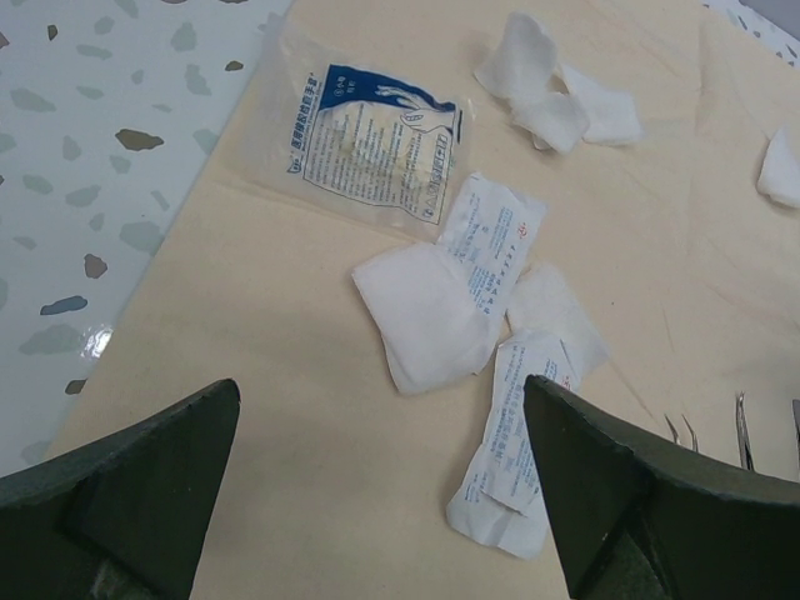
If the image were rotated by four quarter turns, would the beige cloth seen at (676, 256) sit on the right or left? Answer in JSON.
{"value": "right"}
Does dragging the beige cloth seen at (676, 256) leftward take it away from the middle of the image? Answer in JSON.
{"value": "no"}
